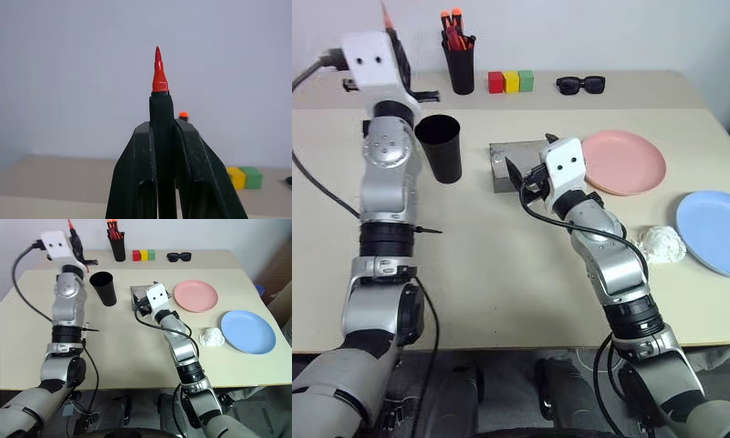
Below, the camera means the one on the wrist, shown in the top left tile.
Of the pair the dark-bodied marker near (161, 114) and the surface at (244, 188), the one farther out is the surface at (244, 188).
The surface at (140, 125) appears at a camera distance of 9.2 centimeters.
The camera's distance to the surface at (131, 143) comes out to 7.5 centimeters.
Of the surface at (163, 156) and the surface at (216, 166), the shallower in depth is the surface at (216, 166).
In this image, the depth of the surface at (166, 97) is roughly 9.3 centimeters.
